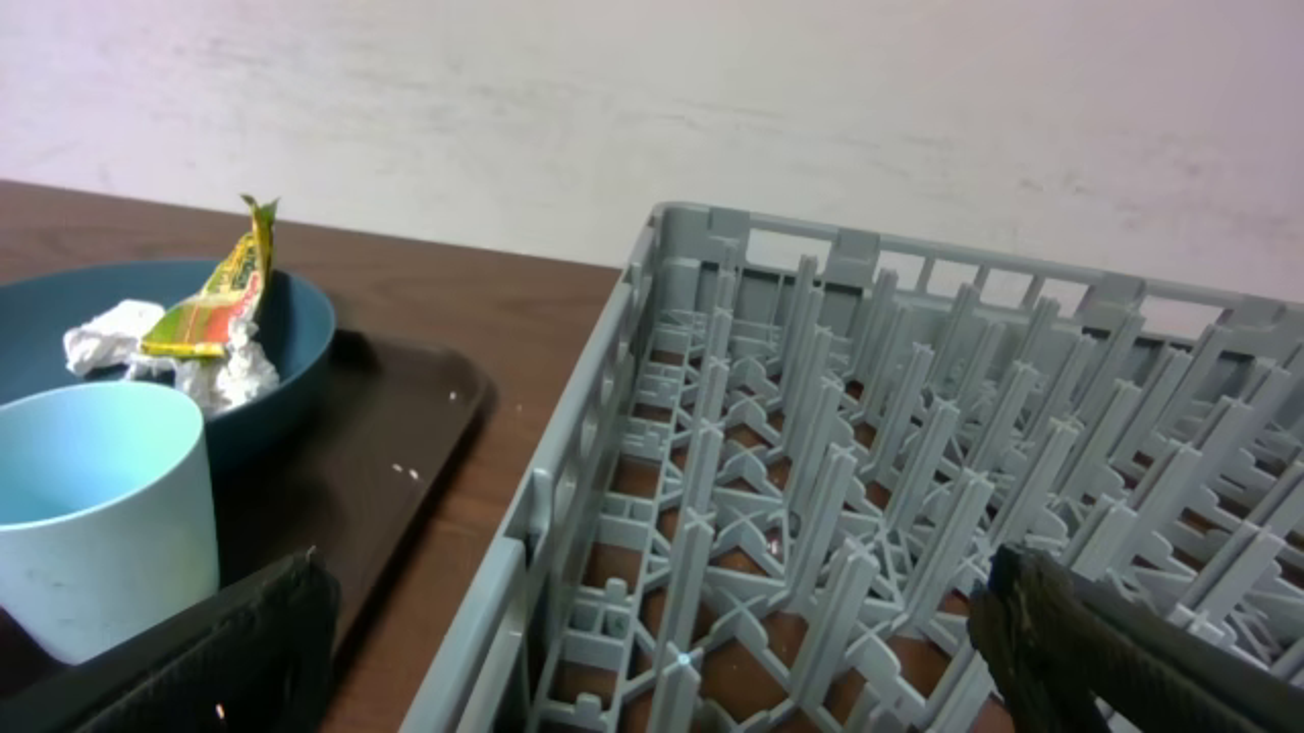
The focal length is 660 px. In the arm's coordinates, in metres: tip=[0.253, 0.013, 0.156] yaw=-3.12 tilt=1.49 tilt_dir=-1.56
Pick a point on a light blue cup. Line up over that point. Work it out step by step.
Light blue cup: at (102, 520)
Going straight down, the gripper lands: below the image
Error right in the image ≈ -0.158 m
Error up in the image ≈ 0.083 m
Image right, in the arm's axes = (cos(yaw), sin(yaw)) = (cos(-3.12), sin(-3.12)) = (-1.000, -0.022)
Image up, in the arm's axes = (-sin(yaw), cos(yaw)) = (0.022, -1.000)
Move = error right × image right + error up × image up = -0.158 × (-1.000, -0.022) + 0.083 × (0.022, -1.000) = (0.160, -0.080) m
New position = tip + move = (0.253, 0.013) + (0.160, -0.080) = (0.413, -0.067) m
Length of the move = √(0.160² + (-0.080)²) = 0.179 m
Lined up already (within 0.02 m)? 0.179 ≥ 0.02, so no
